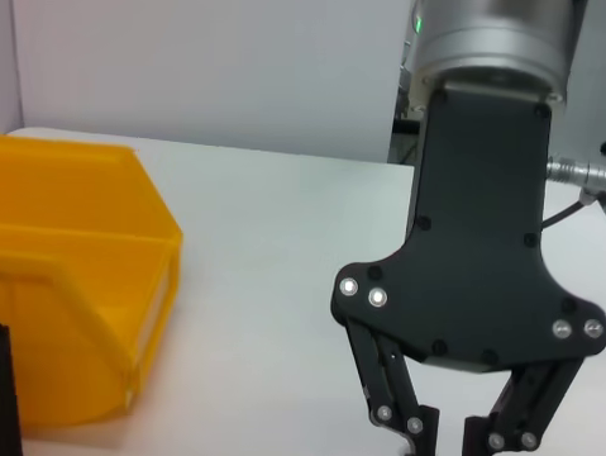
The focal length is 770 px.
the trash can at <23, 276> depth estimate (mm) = 372
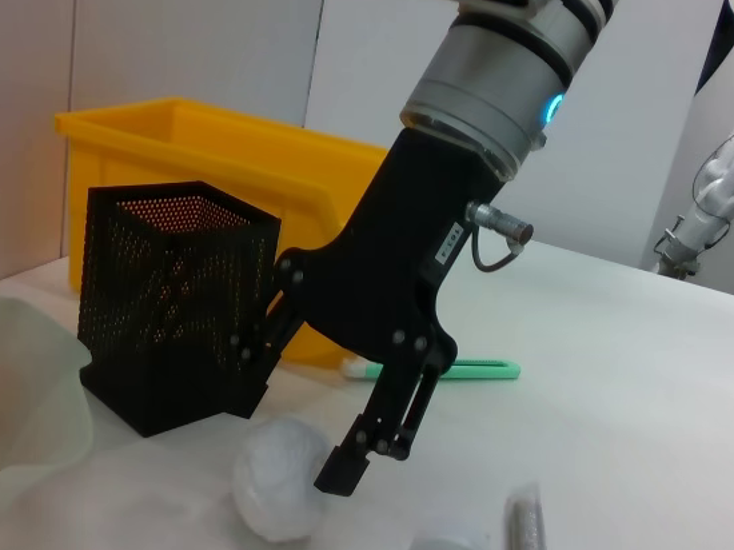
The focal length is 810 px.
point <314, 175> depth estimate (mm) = 590
